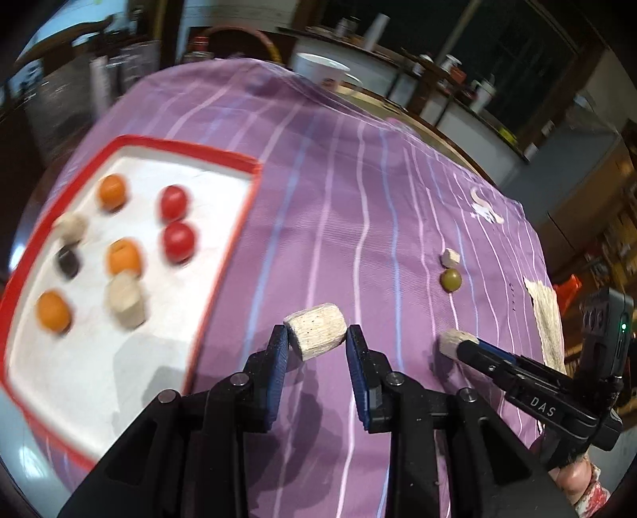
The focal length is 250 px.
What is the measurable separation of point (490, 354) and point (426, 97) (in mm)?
1493

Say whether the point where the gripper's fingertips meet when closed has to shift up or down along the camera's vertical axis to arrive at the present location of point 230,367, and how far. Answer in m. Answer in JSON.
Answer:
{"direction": "down", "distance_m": 0.035}

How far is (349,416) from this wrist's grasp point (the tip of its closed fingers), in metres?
0.085

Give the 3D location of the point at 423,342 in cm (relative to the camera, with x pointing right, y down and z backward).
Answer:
(10.2, 7.2, -21.3)

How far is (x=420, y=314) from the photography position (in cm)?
22.9

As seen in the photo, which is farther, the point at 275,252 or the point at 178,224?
the point at 275,252

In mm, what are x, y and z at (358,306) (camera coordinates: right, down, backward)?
(36, 34, -213)

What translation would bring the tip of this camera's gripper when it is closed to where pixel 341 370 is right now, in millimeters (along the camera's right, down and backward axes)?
(19, 45, -47)

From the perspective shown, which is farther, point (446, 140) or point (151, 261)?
point (446, 140)

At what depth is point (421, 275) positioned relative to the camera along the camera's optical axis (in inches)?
10.11

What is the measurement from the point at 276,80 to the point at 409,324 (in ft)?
1.405

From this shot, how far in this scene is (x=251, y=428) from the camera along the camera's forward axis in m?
0.067

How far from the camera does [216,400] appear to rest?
67 millimetres

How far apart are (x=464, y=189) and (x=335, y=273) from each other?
1.397 ft

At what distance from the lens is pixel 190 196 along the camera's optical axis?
21.4cm

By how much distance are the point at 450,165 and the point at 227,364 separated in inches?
23.51

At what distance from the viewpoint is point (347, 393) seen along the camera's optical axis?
16.9cm

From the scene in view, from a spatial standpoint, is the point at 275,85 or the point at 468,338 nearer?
the point at 468,338

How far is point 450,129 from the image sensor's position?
1252mm

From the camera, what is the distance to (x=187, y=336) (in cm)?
15.4

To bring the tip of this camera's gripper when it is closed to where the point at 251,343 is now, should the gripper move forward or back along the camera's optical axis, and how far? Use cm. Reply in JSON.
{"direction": "forward", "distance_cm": 3.6}

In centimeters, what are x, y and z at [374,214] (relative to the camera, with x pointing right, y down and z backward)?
(6.7, -6.3, -27.6)

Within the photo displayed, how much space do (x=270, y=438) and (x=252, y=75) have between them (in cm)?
48.6

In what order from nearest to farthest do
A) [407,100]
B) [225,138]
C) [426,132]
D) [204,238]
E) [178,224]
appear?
[178,224] → [204,238] → [225,138] → [426,132] → [407,100]

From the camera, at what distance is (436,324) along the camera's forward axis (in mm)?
229

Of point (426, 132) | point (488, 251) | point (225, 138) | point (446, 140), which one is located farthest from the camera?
point (446, 140)

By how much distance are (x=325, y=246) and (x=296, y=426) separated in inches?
6.25
